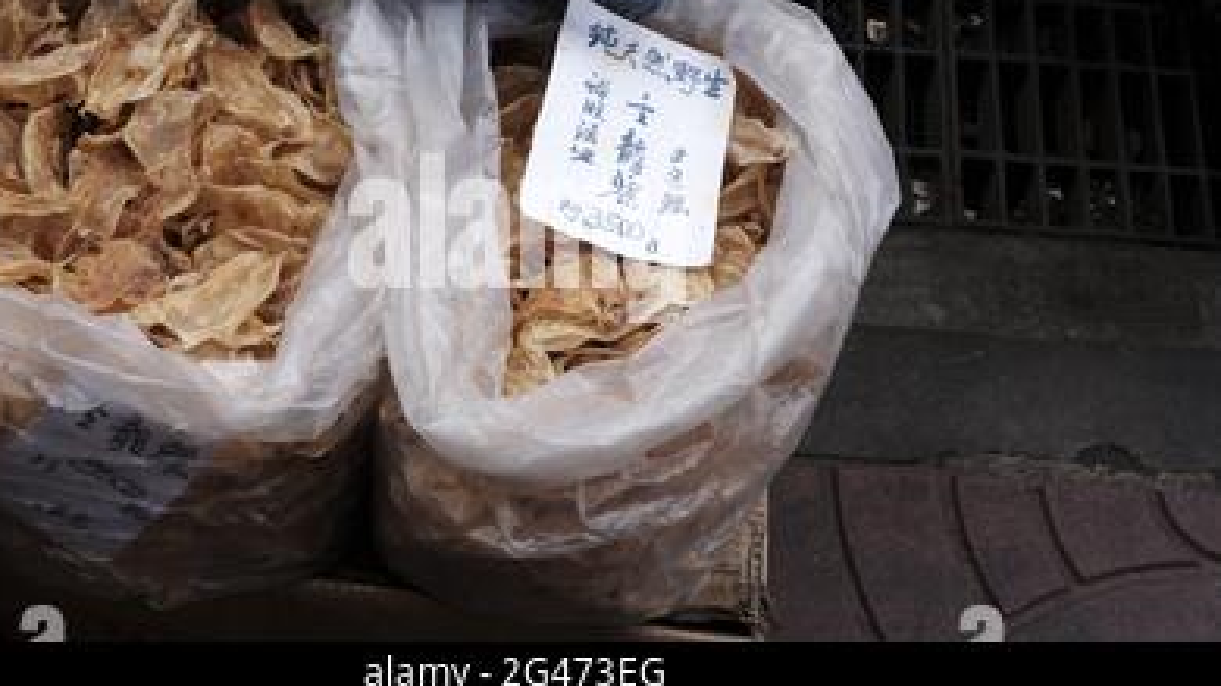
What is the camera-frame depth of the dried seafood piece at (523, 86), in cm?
145.3
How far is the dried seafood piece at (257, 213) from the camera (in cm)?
132.6
